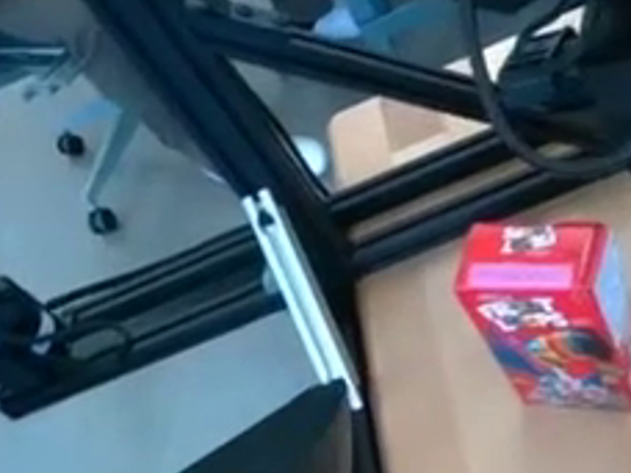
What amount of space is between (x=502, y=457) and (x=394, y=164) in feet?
0.922

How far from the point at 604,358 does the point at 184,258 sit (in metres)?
0.374

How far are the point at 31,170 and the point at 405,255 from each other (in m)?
2.191

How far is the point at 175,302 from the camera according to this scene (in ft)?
2.333

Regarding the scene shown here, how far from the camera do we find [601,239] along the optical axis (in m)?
0.424

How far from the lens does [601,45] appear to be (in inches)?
15.85

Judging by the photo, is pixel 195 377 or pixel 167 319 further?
pixel 195 377

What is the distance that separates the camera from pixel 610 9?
15.65 inches

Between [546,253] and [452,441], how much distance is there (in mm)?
159

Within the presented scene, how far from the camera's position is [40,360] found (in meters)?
0.707

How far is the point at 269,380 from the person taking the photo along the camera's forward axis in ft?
5.878

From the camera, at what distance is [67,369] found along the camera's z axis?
712 millimetres

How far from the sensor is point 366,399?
1.923ft

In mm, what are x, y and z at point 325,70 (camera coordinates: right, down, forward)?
(8, -96, 534)

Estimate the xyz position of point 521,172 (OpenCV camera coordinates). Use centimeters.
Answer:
(14.5, -4.5, 61.7)

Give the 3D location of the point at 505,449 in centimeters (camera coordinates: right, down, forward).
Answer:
(11.2, 12.5, 51.5)

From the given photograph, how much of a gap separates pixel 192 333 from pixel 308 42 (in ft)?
0.840

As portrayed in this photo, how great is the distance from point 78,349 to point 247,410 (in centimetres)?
108.3

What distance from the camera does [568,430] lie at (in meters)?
0.502
